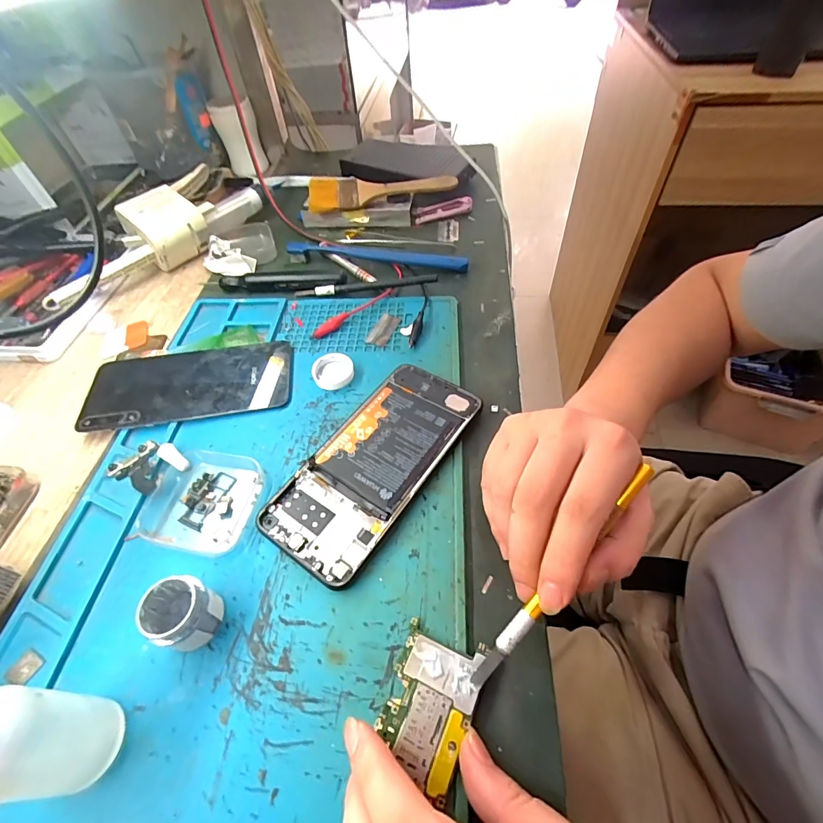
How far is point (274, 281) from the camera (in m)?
0.394
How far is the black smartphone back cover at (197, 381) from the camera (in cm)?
32.6
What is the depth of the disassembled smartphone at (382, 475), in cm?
27.4
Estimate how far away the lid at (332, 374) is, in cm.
32.5
